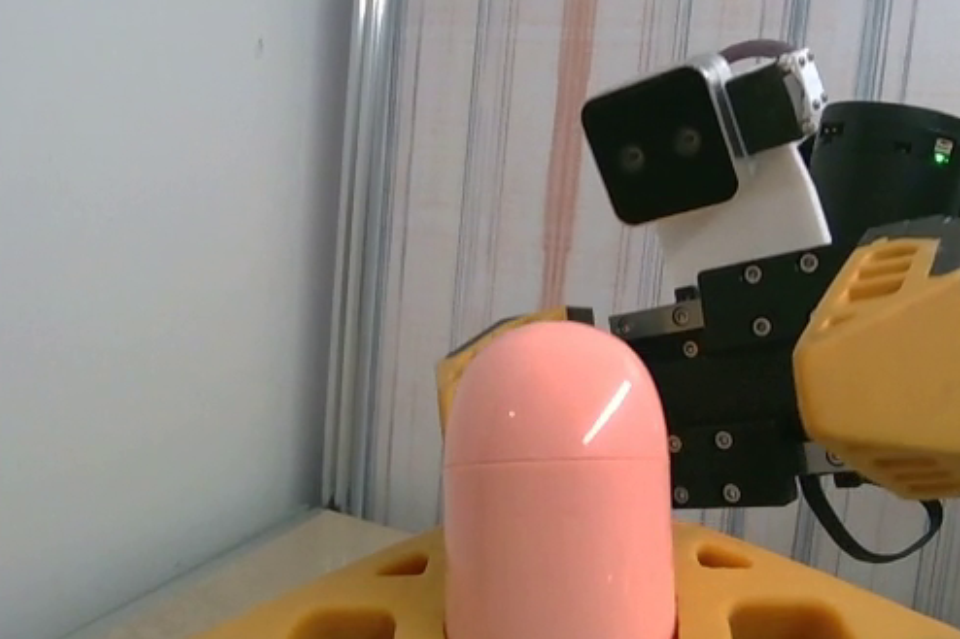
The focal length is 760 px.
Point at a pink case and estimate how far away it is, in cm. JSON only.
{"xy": [558, 540], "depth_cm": 6.1}
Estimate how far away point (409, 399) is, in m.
0.920
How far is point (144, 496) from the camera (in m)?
0.762
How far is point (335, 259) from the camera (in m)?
0.941
